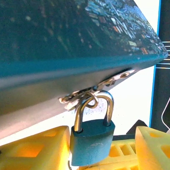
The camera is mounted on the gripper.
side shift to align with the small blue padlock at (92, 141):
0.5 cm left
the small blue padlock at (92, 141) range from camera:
8.5 cm
